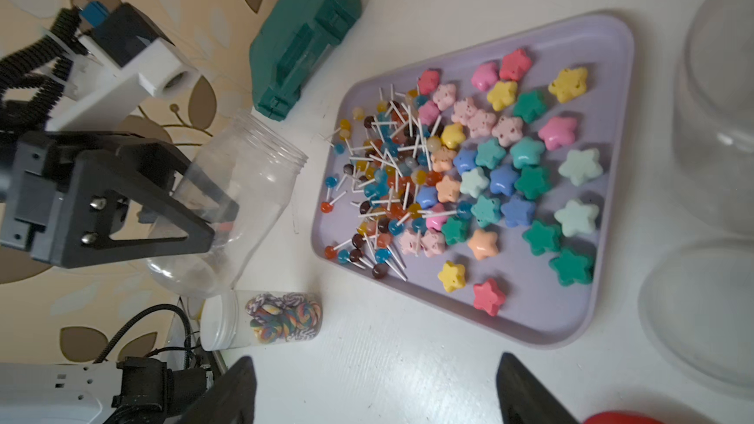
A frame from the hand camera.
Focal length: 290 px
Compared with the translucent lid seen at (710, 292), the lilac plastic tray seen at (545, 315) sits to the left in the photo.
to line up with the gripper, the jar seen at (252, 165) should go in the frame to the right.
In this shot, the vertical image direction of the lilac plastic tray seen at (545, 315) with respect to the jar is down.
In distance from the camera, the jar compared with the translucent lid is farther.
